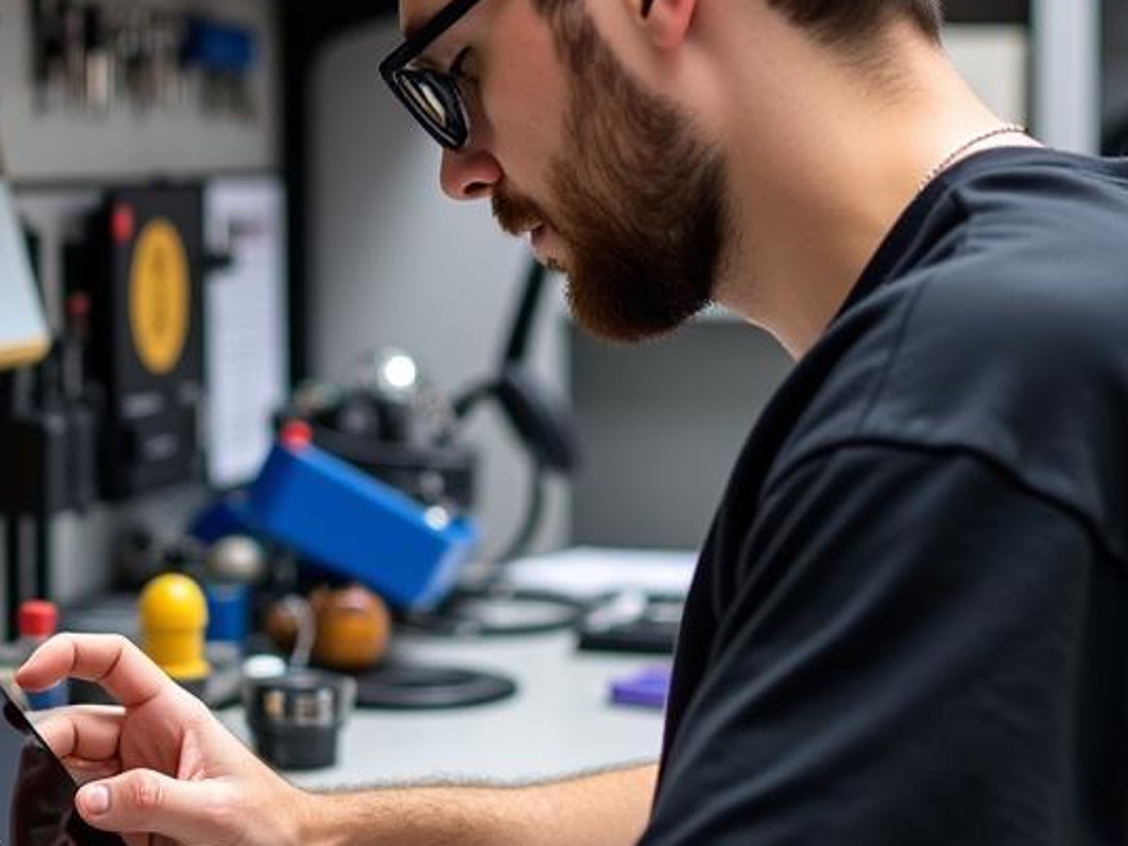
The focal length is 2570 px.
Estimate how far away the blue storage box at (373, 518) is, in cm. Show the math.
Edge pixels: (254, 479), (458, 580)
Actual span ~ 22.0 cm
Span in the image = sqrt((458 - 254)**2 + (580 - 479)**2) = 228 px
Distance from the camera = focal length * actual span / span in the image = 2570 * 22.0 / 228 = 248.0 cm
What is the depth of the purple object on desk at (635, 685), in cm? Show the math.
Edge pixels: (608, 688), (669, 687)
Actual span ~ 5.4 cm
Span in the image = sqrt((669 - 608)**2 + (688 - 687)**2) = 61 px
Distance from the camera = focal length * actual span / span in the image = 2570 * 5.4 / 61 = 227.5 cm
